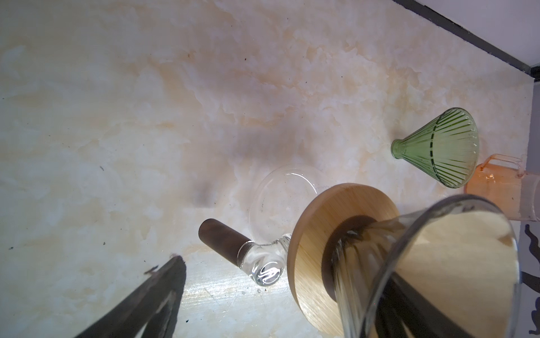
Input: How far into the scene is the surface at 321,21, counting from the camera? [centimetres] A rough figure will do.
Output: 26 cm
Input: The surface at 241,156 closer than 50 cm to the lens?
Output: yep
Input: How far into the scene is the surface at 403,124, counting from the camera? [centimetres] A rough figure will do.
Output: 32 cm
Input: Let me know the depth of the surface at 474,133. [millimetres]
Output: 254 mm
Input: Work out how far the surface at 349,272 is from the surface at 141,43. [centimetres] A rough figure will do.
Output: 25 cm
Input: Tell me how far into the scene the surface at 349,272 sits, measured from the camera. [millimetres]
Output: 94 mm
